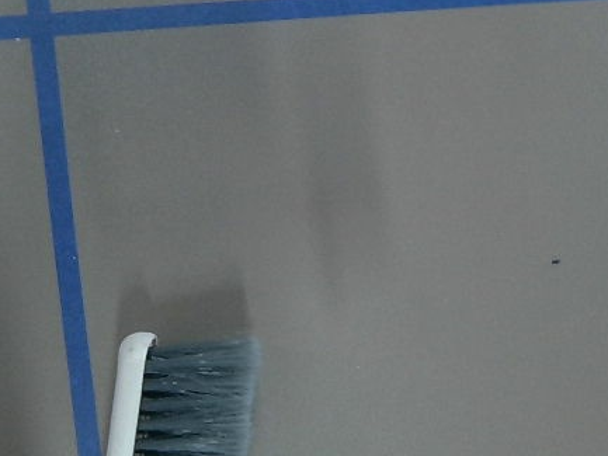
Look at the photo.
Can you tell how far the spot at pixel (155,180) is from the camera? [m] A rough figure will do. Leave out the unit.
0.29
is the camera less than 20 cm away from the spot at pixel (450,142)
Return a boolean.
False
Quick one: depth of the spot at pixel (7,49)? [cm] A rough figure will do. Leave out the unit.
28
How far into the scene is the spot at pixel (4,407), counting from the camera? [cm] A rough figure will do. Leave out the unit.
27
